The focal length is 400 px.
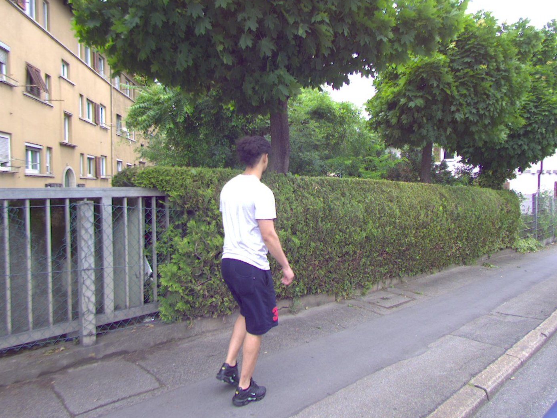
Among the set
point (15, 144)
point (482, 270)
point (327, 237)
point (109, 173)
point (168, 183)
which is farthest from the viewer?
point (109, 173)

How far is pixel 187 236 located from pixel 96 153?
68.9 ft

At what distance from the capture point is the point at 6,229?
9.03 feet

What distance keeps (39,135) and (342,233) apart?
15.0 meters

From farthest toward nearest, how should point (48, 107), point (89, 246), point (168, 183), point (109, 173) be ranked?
point (109, 173) > point (48, 107) > point (168, 183) > point (89, 246)

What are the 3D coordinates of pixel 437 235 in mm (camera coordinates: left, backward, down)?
(-2768, -7152, 432)

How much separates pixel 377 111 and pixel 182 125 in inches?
283

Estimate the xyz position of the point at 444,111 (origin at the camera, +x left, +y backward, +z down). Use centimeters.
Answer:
(-288, -710, -165)

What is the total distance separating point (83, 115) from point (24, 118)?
19.8 ft

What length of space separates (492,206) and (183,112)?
27.1ft

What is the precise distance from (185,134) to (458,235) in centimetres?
861

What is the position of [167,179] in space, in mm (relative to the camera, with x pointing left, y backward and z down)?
(1004, -3519, -261)

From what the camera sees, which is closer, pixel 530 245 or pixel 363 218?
pixel 363 218

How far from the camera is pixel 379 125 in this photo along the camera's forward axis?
28.0 ft

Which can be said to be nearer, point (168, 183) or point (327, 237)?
point (168, 183)

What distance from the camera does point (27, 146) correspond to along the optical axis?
14758 millimetres

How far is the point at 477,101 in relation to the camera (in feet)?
23.3

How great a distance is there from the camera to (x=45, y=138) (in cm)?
1590

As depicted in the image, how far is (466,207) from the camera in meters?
8.00

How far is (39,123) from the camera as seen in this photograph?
15.4 meters

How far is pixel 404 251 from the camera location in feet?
21.3

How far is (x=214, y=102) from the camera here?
5007 mm

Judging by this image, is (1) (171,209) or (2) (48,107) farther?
(2) (48,107)
